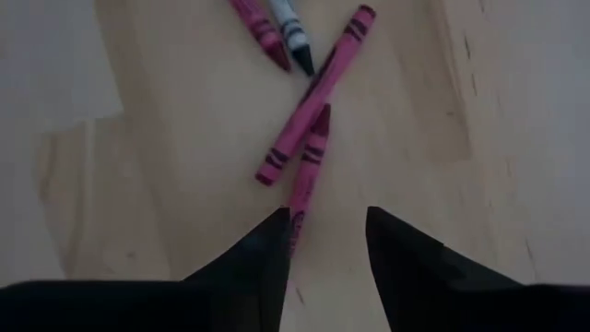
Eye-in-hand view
Q1. Out of the surface at x=237, y=271 and the surface at x=501, y=65, which is closer in? Format: JSON
A1. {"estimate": "surface at x=237, y=271"}

Q2. How far does the surface at x=518, y=103 lie from the point of view of this shot? Measure in centimetres. Format: JSON
A2. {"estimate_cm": 12.8}

Q3. Please report the distance between the lens and the surface at x=222, y=74. Measure in centimetres. Format: JSON
A3. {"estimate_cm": 12.8}

Q4. Does the surface at x=550, y=278 fall at a range of less than 30cm from the camera? Format: JSON
A4. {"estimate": true}

Q5. If I'm looking through this camera, how far away is the surface at x=157, y=116? Measure in centimetres. Format: JSON
A5. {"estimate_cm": 12.8}

Q6. Tell me the distance between the camera and the surface at x=208, y=106. Measure in centimetres. Format: JSON
A6. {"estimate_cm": 12.8}

Q7. How far would I have to move to get from the surface at x=501, y=65 to the surface at x=208, y=106 in a straight line? Measure in centimetres. Format: JSON
A7. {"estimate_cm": 12.7}

